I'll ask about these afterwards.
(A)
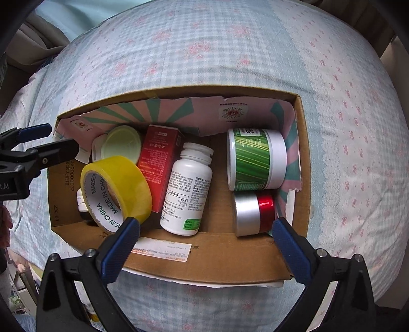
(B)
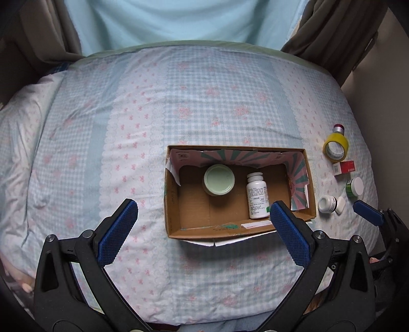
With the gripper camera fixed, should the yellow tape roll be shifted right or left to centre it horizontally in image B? left
